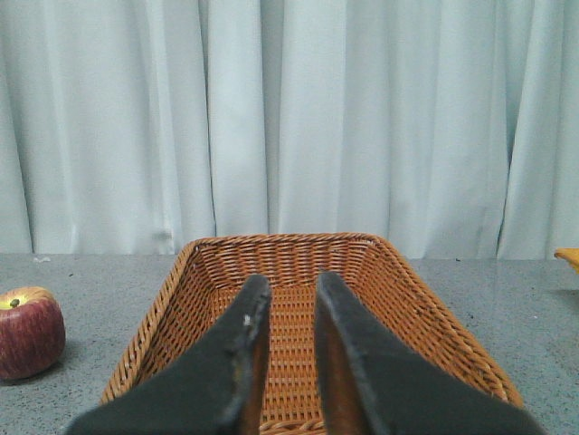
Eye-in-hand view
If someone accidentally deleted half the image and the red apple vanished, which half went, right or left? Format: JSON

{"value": "left"}

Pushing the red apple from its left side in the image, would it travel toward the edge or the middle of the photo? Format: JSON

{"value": "the middle"}

